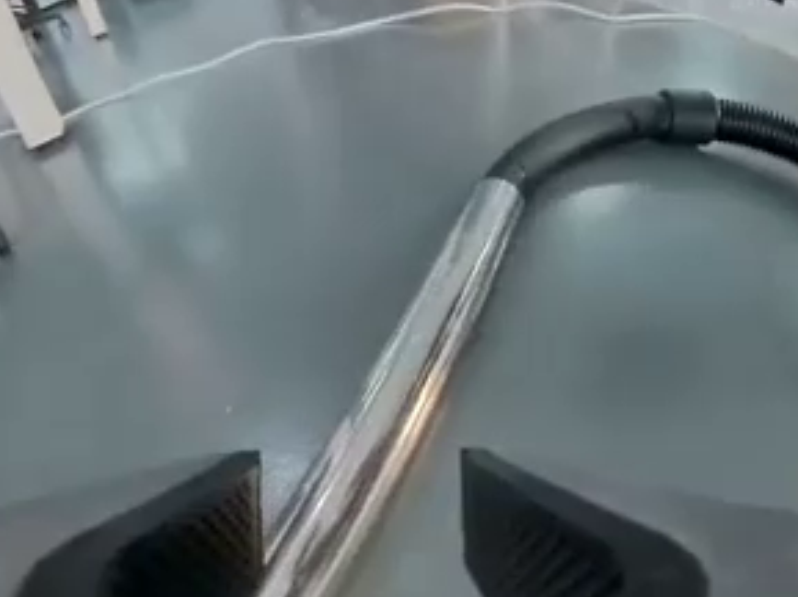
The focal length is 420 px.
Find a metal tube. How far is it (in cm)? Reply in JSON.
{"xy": [343, 496], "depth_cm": 15.6}
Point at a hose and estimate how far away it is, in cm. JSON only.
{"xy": [675, 117], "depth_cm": 29.8}
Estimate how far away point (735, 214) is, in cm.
24.7
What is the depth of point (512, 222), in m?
0.261
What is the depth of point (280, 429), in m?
0.185
